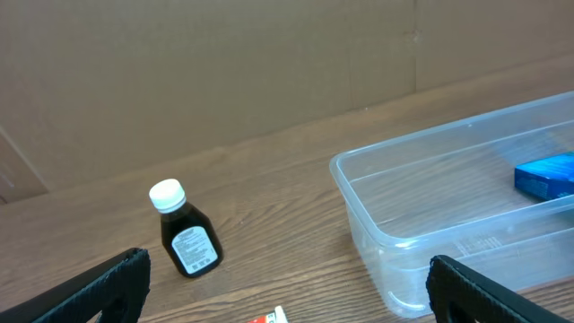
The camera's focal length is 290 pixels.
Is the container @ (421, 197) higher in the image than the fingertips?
Yes.
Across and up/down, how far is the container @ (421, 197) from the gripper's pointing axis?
Right 16.1 cm; down 12.0 cm.
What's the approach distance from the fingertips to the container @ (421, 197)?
22.5 cm.
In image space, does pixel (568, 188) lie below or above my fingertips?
Above.
